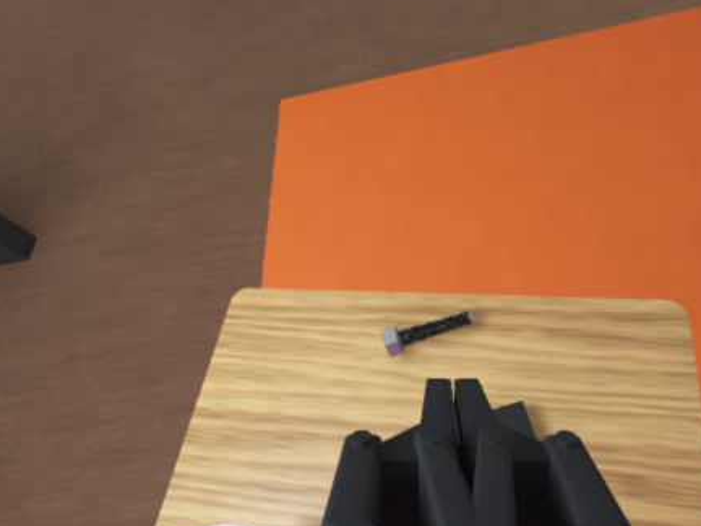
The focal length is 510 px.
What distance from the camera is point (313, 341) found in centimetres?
50.6

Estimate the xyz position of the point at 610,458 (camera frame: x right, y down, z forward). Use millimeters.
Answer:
(197, 147, 376)

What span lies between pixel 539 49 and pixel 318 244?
1.193 feet

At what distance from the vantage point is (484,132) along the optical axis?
22.26 inches

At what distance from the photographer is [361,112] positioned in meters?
0.641

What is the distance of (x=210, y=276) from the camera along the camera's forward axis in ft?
5.256

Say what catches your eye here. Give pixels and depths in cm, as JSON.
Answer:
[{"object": "bolt", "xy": [421, 331], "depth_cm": 45.5}]

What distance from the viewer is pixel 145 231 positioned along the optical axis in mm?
1783

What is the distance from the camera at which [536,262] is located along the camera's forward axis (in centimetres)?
47.1

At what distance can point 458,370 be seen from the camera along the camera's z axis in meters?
0.446

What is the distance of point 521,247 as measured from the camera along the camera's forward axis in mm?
483

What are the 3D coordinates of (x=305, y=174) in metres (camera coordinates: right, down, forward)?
(-0.051, -0.106, 0.618)

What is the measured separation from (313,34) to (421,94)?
1.614 meters
